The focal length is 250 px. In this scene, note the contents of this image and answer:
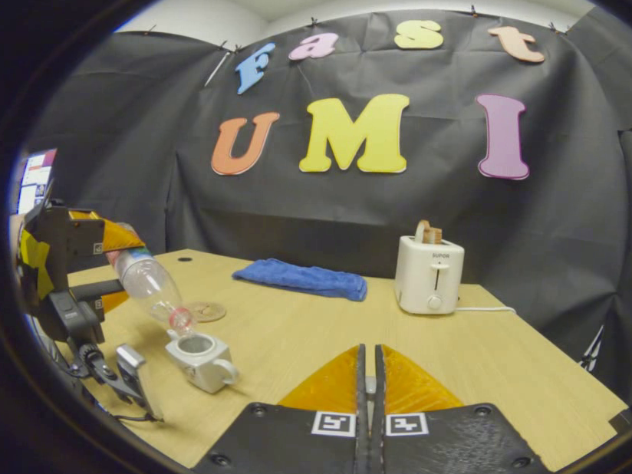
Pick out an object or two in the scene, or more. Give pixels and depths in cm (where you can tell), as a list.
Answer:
- table (495,373): 21.2 cm
- teapot (202,361): 19.3 cm
- coaster (207,312): 42.0 cm
- blue cloth (301,278): 64.8 cm
- water bottle (146,280)
- white toaster (428,274): 44.0 cm

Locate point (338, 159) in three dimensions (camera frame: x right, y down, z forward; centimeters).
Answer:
(6.4, -28.3, 74.8)

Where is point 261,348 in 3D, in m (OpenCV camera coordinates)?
(-0.090, 0.185, 0.326)

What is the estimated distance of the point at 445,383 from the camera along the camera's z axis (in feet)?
0.72

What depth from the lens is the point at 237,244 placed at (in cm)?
90.6

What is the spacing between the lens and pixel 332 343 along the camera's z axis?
0.35 metres

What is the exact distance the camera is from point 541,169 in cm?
42.5

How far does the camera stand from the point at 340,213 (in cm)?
74.3

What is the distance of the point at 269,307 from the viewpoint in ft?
1.60

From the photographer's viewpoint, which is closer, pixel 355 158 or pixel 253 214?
pixel 355 158

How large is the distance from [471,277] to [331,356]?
1.746 feet

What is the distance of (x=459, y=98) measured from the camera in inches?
21.14

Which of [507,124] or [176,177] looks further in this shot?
[176,177]

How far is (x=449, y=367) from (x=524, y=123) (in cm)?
71.7

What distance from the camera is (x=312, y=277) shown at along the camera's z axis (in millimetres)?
663

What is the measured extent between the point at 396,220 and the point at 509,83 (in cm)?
64.5

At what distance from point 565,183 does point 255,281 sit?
92.5 centimetres

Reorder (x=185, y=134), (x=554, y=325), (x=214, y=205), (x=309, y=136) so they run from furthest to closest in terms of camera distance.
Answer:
(x=185, y=134) > (x=214, y=205) > (x=309, y=136) > (x=554, y=325)
